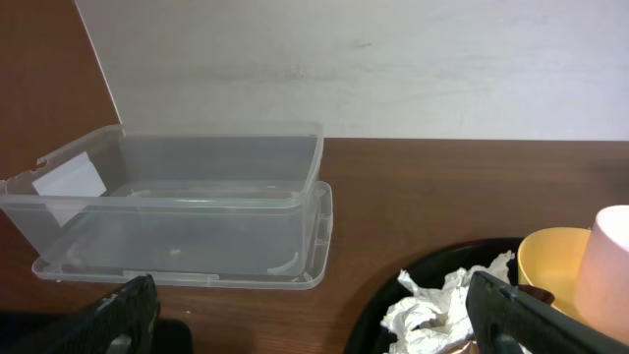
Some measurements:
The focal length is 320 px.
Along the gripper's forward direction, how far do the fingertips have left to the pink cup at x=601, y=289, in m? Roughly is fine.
Something like 0.10 m.
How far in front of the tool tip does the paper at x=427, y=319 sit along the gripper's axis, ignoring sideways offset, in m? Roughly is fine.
0.09 m more.
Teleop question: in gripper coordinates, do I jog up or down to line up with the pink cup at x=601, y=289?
For pointing at the pink cup at x=601, y=289, the required vertical shift in gripper coordinates is down.
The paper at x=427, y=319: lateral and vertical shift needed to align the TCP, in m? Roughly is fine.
Needs 0.08 m to the right and 0.11 m down to point at the paper at x=427, y=319.
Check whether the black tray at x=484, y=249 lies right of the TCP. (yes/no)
Yes.
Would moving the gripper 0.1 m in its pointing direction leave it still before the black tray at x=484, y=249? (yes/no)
Yes.
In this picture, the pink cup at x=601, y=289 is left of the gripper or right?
My answer: right.
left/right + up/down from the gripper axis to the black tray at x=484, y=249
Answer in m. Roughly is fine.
In the gripper frame, pointing the fingers straight at the black tray at x=484, y=249 calls for a shift of 0.17 m to the right and 0.13 m down.
